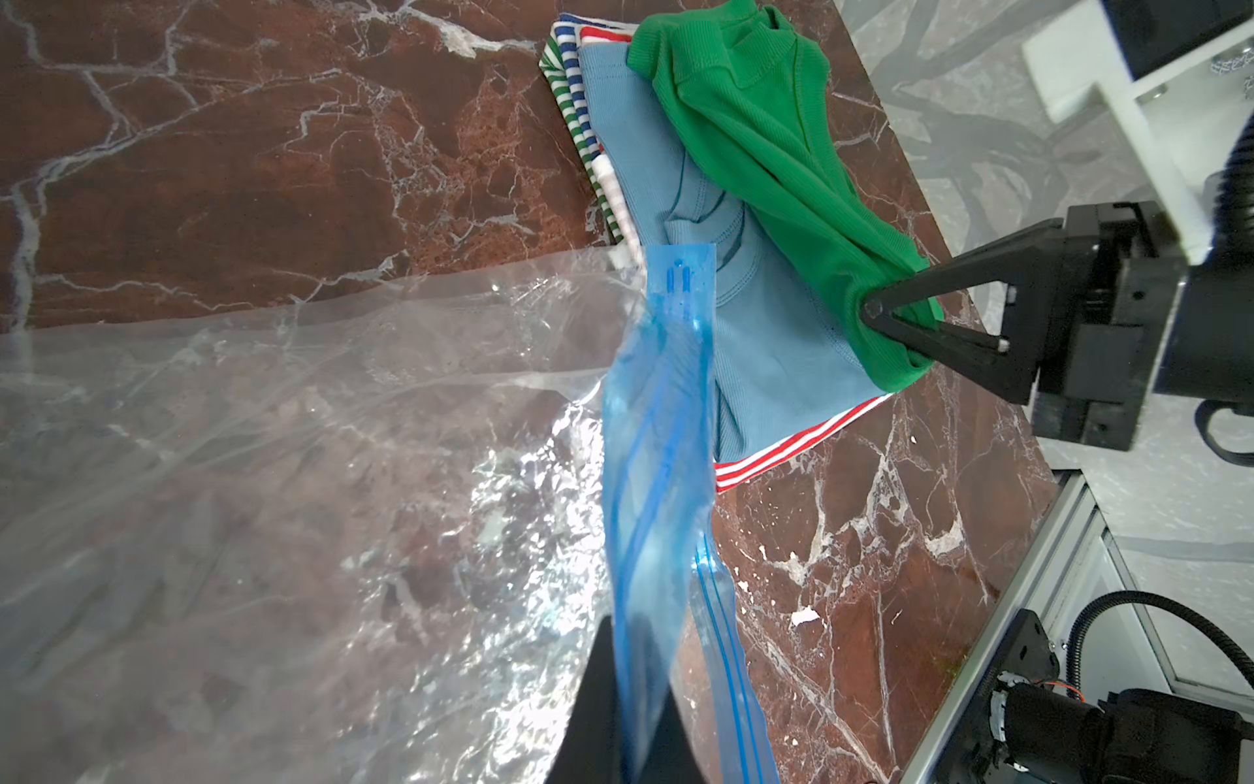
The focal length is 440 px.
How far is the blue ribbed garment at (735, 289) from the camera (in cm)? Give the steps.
Actual span ≈ 27.1 cm
Edges: (622, 43), (800, 430)
Apparent span = √((800 - 622)² + (430 - 43)²) = 426 px
Depth = focal length × actual span / apparent span = 440 × 27.1 / 426 = 28.0 cm
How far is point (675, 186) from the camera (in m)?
0.300
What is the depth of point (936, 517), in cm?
41.8
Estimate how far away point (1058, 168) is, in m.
0.451
